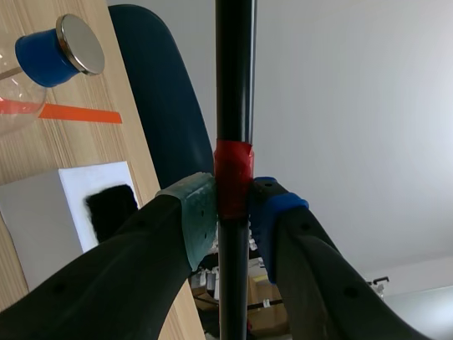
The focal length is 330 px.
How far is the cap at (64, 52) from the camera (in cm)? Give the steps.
True size ≈ 6.0 cm
Endpoints: (25, 72), (95, 37)
Size in pixels = √((95 - 25)² + (72 - 37)²) = 78 px
Depth = focal length · true size / size in pixels = 330 · 6.0 / 78 = 25.4 cm
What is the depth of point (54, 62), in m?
0.24
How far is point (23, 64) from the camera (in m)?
0.24
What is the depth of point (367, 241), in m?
2.35
